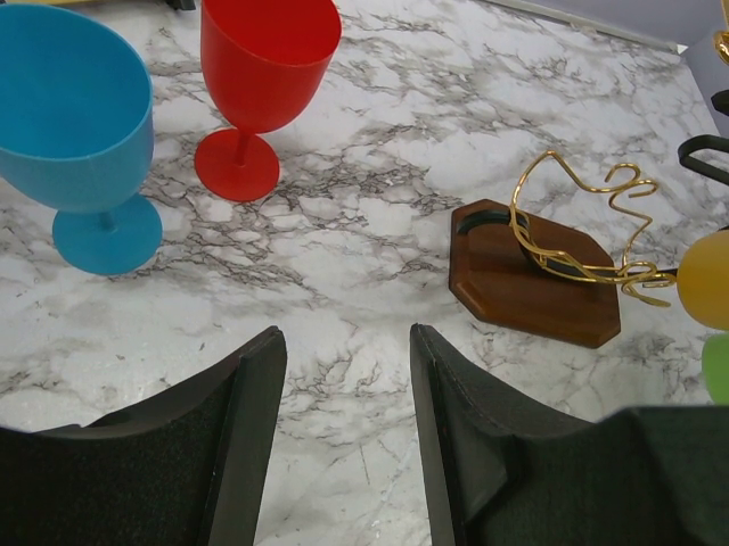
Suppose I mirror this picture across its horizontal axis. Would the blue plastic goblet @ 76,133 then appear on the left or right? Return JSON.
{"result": "left"}

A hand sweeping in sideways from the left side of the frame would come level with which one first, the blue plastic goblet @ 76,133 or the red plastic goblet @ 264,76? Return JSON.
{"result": "the blue plastic goblet"}

